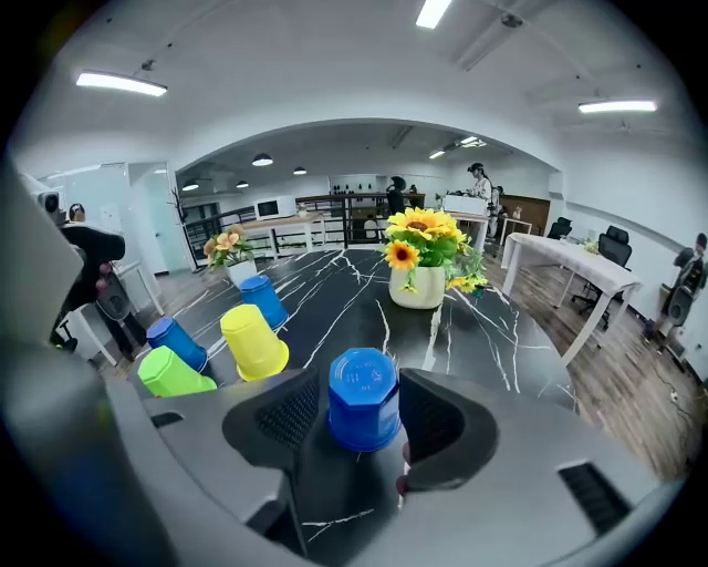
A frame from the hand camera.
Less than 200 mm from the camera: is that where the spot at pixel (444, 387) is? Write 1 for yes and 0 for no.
1
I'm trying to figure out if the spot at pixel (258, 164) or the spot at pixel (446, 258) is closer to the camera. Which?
The spot at pixel (446, 258) is nearer the lens.
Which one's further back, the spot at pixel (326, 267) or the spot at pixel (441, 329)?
It's the spot at pixel (326, 267).
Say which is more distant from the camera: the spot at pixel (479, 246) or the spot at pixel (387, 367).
Probably the spot at pixel (479, 246).
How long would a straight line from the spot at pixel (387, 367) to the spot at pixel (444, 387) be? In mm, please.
About 50 mm.
